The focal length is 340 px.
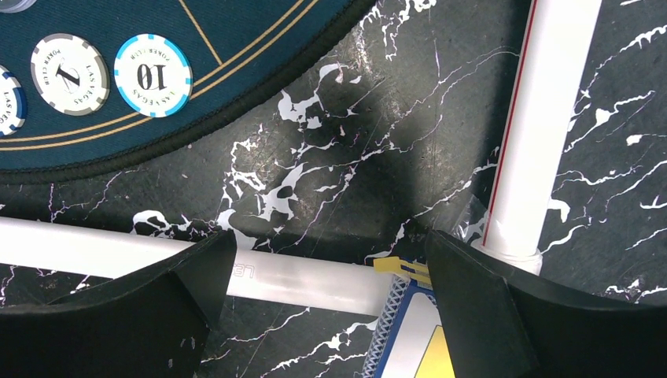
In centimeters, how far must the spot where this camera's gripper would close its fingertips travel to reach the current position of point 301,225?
5.0

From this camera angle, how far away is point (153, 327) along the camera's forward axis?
0.081 meters

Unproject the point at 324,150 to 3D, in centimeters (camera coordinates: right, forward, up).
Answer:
(-0.5, 18.3, 2.3)

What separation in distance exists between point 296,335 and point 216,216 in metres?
0.091

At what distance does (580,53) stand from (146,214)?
23.3 cm

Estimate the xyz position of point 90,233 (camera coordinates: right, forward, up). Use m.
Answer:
(-0.135, 0.187, -0.023)

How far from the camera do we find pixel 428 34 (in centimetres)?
16.5

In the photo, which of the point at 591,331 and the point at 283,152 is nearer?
the point at 591,331

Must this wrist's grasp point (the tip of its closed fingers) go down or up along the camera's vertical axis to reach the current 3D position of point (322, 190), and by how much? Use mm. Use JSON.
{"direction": "up", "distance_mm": 20}

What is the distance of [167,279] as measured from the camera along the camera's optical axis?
0.090 metres

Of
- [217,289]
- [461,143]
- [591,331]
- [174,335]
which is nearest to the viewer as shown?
[591,331]

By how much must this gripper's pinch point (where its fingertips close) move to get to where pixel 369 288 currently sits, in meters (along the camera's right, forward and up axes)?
(0.020, 0.029, -0.031)

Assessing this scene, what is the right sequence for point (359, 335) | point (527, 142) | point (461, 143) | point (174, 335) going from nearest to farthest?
point (174, 335) → point (527, 142) → point (461, 143) → point (359, 335)

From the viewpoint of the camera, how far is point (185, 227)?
201mm

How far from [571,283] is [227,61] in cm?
22.6

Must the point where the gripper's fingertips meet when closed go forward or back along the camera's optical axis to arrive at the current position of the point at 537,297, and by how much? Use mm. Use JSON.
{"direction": "back", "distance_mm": 76}

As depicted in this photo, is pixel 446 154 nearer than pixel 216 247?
No

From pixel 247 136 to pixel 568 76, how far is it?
153 mm

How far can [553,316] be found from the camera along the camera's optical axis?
6.4cm

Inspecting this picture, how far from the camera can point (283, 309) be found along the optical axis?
0.695 ft

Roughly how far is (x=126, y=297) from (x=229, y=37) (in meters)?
0.135

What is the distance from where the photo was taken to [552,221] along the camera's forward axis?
0.186 m

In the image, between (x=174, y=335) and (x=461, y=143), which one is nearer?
(x=174, y=335)

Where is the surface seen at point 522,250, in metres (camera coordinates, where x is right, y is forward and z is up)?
(0.090, 0.162, -0.027)

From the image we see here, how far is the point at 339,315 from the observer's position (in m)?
0.211

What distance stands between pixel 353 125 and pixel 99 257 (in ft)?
0.505

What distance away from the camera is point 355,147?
0.596 feet
